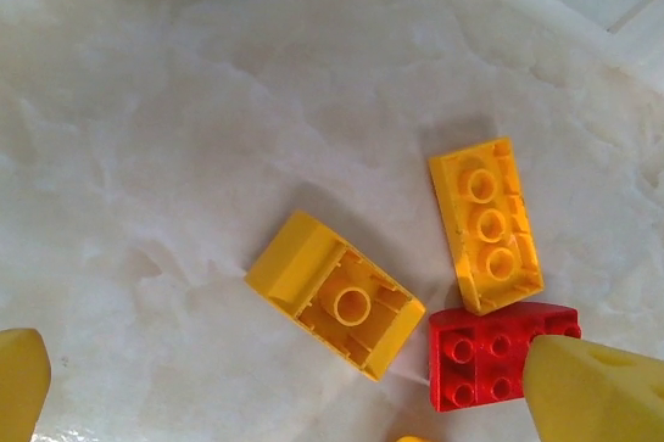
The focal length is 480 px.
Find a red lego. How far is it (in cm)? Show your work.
Position in the image: (495, 354)
Edge pixels: (499, 310), (509, 400)
Span in the image = √((509 - 499)² + (400 - 310)²) = 91 px
Real span ≈ 3.3 cm
Distance from the camera = focal length × real span / span in the image = 480 × 3.3 / 91 = 17.4 cm
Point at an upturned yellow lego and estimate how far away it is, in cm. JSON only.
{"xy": [336, 296], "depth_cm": 16.0}
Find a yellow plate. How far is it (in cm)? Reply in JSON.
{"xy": [486, 224], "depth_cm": 18.9}
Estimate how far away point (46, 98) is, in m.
0.16
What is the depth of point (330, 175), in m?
0.18
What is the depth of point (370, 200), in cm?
18.6
